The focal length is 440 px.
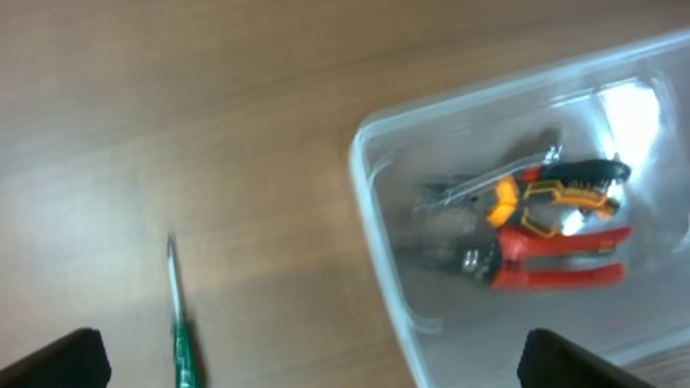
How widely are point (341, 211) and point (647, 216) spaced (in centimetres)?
26.2

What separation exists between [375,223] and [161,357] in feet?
0.65

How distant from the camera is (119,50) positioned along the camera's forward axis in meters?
0.34

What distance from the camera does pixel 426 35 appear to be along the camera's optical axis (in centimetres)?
37.4

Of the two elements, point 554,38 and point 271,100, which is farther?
point 554,38

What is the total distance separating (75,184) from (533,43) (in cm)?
39.7

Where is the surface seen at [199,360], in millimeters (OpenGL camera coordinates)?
(-115, -131, -338)

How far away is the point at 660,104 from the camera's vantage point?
39.4 centimetres

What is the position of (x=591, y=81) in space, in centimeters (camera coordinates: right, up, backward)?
(21.1, 9.6, -38.7)

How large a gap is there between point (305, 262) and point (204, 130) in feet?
0.44

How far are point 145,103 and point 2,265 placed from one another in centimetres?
16.9

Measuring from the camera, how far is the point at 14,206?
0.33m

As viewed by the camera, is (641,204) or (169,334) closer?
(169,334)

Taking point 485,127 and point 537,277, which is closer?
point 537,277

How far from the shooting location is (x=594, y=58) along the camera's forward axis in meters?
0.39

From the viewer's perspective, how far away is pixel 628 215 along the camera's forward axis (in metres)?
0.39

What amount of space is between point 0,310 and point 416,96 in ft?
1.22

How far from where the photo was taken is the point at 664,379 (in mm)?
381

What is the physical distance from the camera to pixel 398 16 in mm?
372

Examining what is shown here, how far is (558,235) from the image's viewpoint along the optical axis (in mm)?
345

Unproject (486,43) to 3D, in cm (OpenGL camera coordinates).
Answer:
(11.9, 12.7, -37.9)
